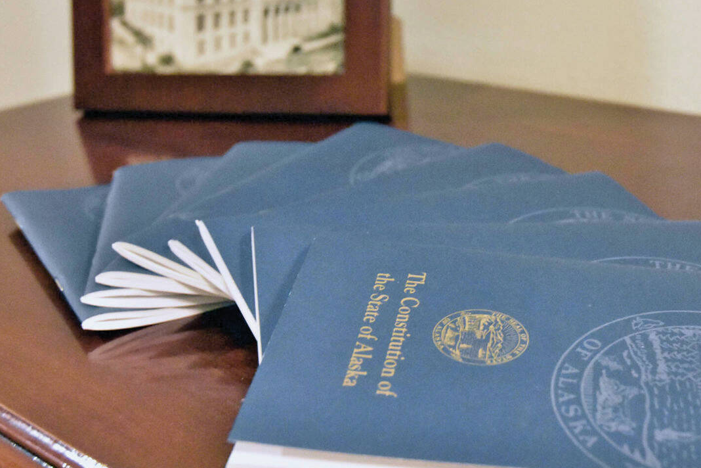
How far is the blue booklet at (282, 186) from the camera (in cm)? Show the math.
Edges: (122, 239), (451, 146)
True size: about 28.7 cm
Size in the image = sqrt((451 - 122)^2 + (239 - 146)^2) = 342 px
Focal length: about 790 px
Depth = focal length * true size / size in the image = 790 * 28.7 / 342 = 66.3 cm
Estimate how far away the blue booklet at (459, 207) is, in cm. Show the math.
Edges: (254, 334), (644, 206)
True size: about 29.0 cm
Size in the image = sqrt((644 - 254)^2 + (334 - 206)^2) = 410 px
Depth = focal length * true size / size in the image = 790 * 29.0 / 410 = 55.9 cm
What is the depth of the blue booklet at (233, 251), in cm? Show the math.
Edges: (84, 328), (554, 168)
True size: about 40.5 cm
Size in the image = sqrt((554 - 84)^2 + (328 - 168)^2) = 496 px
Depth = focal length * true size / size in the image = 790 * 40.5 / 496 = 64.5 cm
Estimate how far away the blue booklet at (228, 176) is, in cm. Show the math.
Edges: (167, 216), (299, 141)
True size: about 13.6 cm
Size in the image = sqrt((299 - 167)^2 + (216 - 141)^2) = 152 px
Depth = focal length * true size / size in the image = 790 * 13.6 / 152 = 70.7 cm
